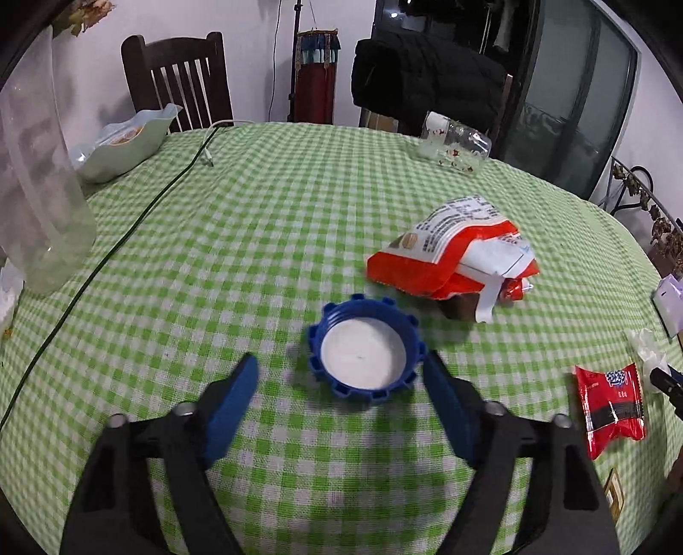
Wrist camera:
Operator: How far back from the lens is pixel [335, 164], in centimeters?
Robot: Pixel [335, 164] sits about 25.9 centimeters away.
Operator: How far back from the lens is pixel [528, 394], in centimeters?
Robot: Pixel [528, 394] sits about 11.9 centimeters away.
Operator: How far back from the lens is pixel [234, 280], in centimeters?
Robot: Pixel [234, 280] sits about 15.2 centimeters away.
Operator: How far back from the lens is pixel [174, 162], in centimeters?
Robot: Pixel [174, 162] sits about 25.3 centimeters away.
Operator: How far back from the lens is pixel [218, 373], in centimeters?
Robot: Pixel [218, 373] sits about 11.5 centimeters away.
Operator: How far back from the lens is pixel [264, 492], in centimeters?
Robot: Pixel [264, 492] sits about 8.3 centimeters away.
